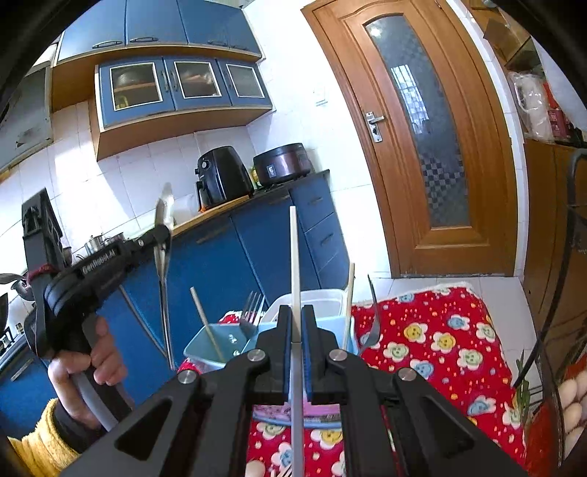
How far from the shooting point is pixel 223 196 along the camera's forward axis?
974 mm

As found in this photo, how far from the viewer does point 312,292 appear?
0.377m

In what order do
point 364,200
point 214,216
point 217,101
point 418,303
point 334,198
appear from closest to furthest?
point 418,303
point 214,216
point 217,101
point 364,200
point 334,198

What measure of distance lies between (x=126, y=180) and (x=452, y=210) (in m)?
1.750

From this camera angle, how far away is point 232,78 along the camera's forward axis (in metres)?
1.004

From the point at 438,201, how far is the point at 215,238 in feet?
3.740

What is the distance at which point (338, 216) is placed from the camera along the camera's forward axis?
4.771 feet

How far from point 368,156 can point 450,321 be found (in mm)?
1100

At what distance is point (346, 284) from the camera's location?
4.996 ft

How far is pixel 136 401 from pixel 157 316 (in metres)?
0.313

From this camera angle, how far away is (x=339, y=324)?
209 mm

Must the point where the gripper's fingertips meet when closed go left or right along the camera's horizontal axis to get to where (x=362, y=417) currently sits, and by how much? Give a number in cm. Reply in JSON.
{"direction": "right", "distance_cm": 1.8}

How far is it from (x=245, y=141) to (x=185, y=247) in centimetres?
115.4

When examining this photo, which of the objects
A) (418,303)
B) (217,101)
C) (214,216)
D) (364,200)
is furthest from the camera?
(364,200)

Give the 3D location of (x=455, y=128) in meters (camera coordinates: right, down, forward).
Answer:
(0.820, -0.645, 0.791)

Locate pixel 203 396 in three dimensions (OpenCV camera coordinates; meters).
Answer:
(-0.030, 0.048, 0.060)

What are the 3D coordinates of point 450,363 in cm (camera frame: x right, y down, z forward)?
(20.9, 14.6, 22.2)

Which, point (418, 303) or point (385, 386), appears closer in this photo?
point (385, 386)

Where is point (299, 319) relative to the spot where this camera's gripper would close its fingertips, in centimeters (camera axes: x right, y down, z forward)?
(0.2, -0.3, -1.6)

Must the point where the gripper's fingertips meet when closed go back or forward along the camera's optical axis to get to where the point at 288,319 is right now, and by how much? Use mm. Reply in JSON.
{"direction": "back", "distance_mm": 23}

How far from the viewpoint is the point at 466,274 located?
42.49 inches

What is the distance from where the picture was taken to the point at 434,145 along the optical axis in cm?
90.8

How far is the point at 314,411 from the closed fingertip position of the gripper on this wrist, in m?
0.143

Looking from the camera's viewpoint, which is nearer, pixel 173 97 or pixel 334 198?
pixel 173 97

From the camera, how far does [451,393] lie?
182mm

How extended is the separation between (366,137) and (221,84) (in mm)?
881

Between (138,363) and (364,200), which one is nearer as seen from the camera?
(138,363)
